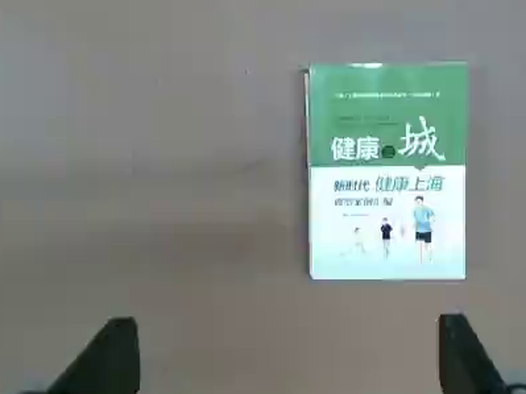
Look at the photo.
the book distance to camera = 563 millimetres
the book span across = 173 millimetres
